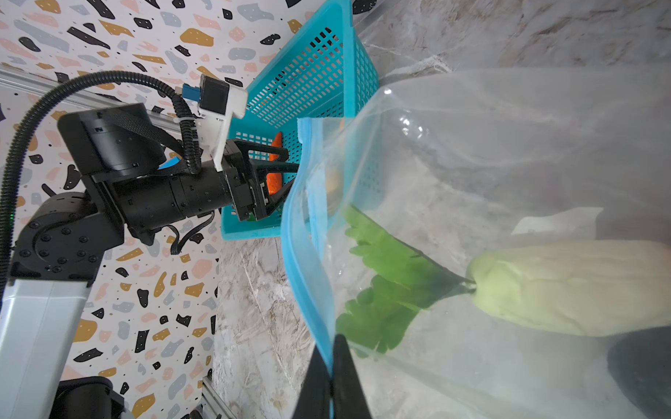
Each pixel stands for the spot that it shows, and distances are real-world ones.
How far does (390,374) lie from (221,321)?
572 mm

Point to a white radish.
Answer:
(577,287)

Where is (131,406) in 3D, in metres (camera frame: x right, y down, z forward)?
(-0.541, 0.489, 0.641)

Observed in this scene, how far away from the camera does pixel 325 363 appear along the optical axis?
0.077 metres

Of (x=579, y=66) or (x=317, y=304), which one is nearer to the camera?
(x=317, y=304)

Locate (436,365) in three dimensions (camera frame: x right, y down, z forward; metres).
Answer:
(0.107, 0.156, 0.265)

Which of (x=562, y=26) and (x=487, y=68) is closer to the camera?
(x=562, y=26)

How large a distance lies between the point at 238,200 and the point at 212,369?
669mm

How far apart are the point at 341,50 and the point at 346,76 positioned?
0.111 m

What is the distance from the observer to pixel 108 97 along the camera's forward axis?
634 millimetres

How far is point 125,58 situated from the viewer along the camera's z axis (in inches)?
20.12

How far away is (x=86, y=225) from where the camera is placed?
21.5 cm

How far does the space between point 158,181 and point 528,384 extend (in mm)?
391

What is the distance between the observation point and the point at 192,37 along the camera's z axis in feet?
1.522

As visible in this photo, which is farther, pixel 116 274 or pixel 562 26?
pixel 116 274

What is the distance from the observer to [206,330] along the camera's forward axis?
771mm

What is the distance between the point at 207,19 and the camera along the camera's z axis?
0.429m

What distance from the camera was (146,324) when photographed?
0.676 m
